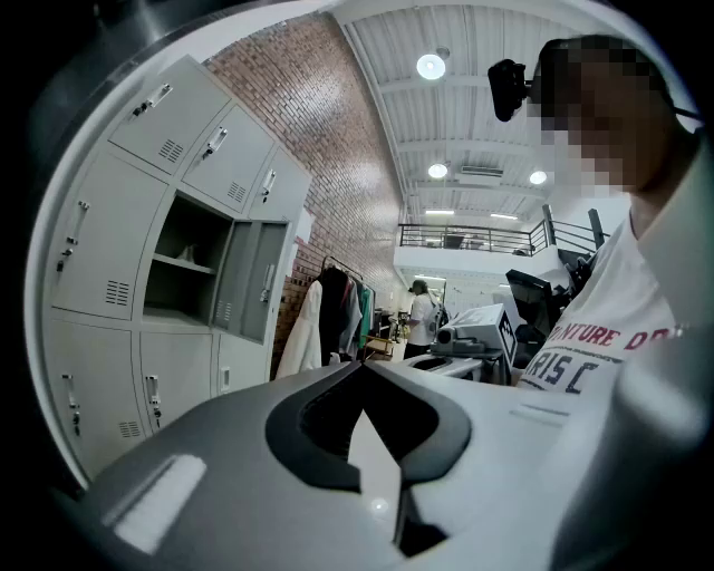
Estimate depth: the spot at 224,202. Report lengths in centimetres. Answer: Approx. 50.0 centimetres
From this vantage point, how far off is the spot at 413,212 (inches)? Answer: Approx. 229.9 inches
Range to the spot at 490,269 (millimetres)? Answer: Approx. 4106 millimetres
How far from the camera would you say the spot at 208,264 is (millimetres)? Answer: Approx. 550 millimetres
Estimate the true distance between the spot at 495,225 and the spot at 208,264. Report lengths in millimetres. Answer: Approx. 7320 millimetres
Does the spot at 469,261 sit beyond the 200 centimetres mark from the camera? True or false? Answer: True
